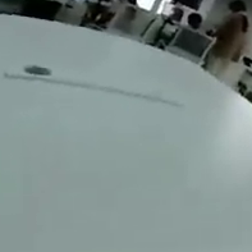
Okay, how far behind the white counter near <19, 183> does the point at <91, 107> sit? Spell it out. fifteen centimetres
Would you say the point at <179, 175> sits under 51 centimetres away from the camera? yes
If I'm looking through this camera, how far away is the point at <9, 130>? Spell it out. twenty-three centimetres
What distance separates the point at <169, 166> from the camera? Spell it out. twenty-seven centimetres
